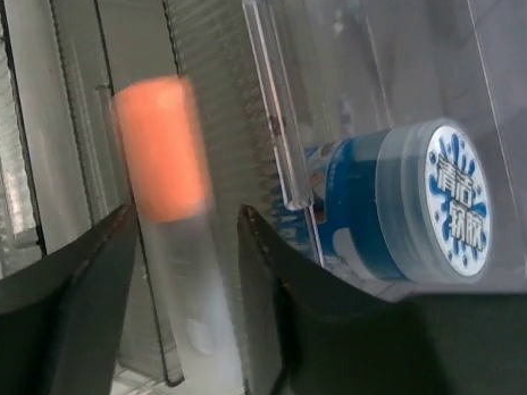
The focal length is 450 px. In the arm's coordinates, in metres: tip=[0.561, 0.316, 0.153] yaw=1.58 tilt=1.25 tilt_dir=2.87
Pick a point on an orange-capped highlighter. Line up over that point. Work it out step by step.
Orange-capped highlighter: at (161, 149)
Where the gripper would land: (41, 242)
Offset right in the image: about -0.014 m (measured parallel to the ground, though from here the point appears right of the landing spot)
Offset up in the image: about 0.020 m
Image right, in the arm's axes = (cos(yaw), sin(yaw)) = (cos(1.58), sin(1.58)) = (-0.009, 1.000)
Image up, in the arm's axes = (-sin(yaw), cos(yaw)) = (-1.000, -0.009)
Move = offset right * image right + offset up * image up = -0.014 * (-0.009, 1.000) + 0.020 * (-1.000, -0.009) = (-0.020, -0.014) m
Goal = tip + move = (0.561, 0.316) + (-0.020, -0.014) = (0.541, 0.302) m
Length of the move = sqrt((-0.020)^2 + (-0.014)^2) = 0.024 m
Lined up before moving (within 0.02 m)? 0.024 >= 0.02, so no
